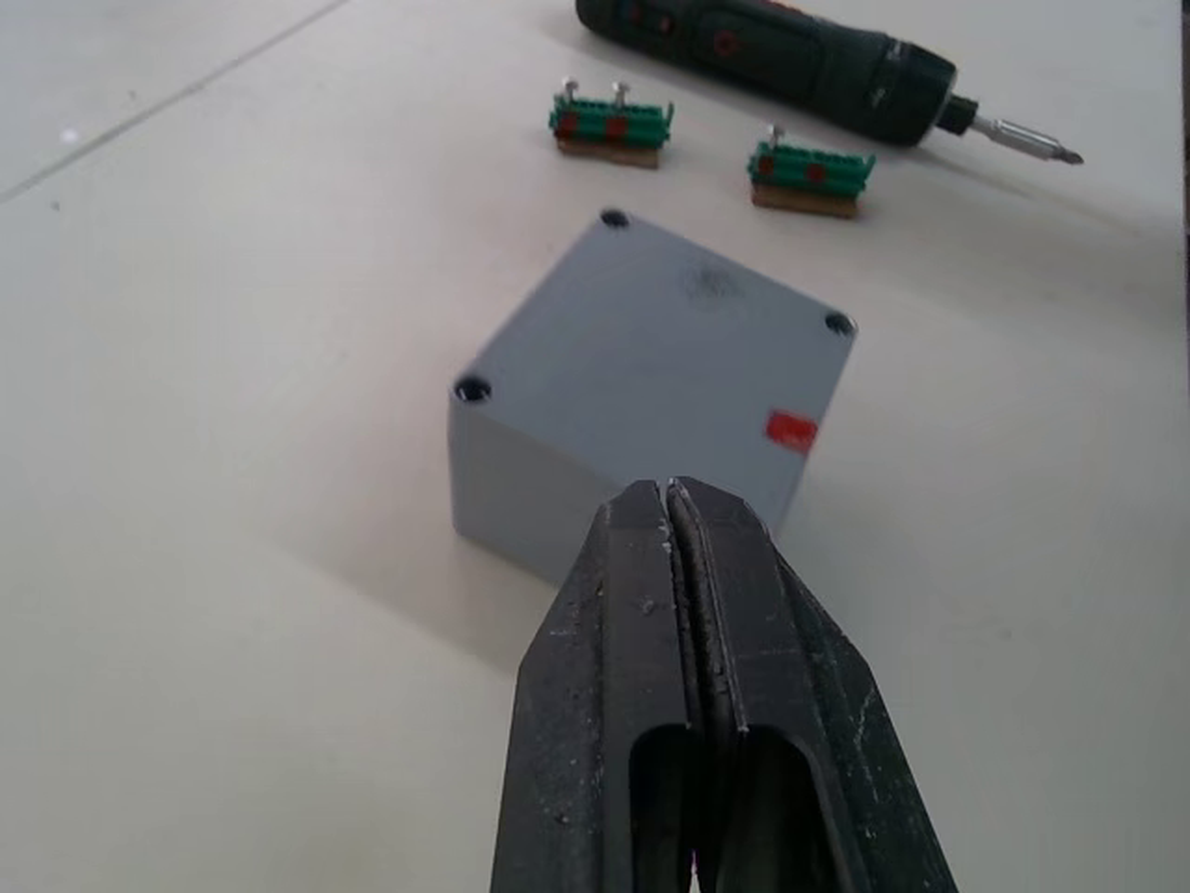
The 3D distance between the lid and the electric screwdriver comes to 0.207 metres.
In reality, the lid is 0.070 metres wide.
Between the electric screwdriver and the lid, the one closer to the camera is the lid.
